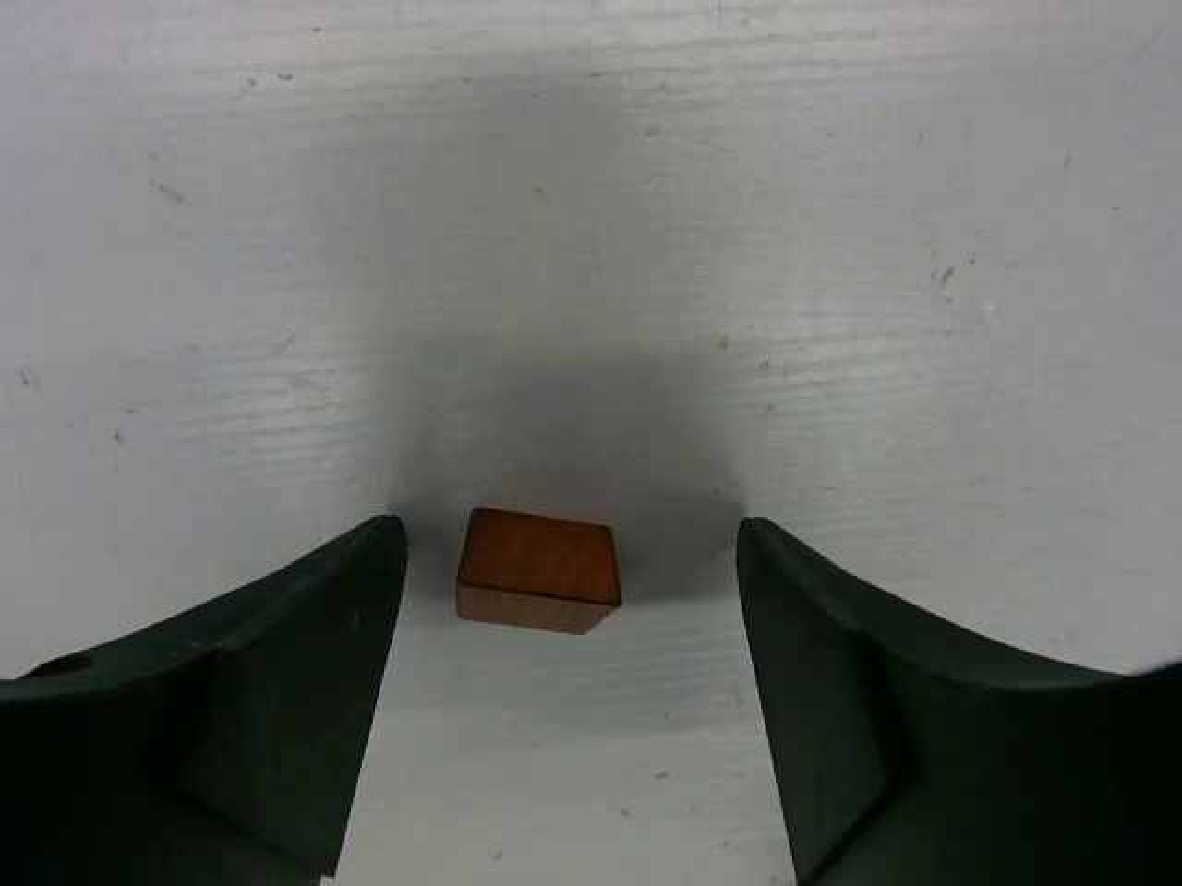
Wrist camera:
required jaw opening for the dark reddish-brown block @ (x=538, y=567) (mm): 31
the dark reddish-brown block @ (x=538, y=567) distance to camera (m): 0.141
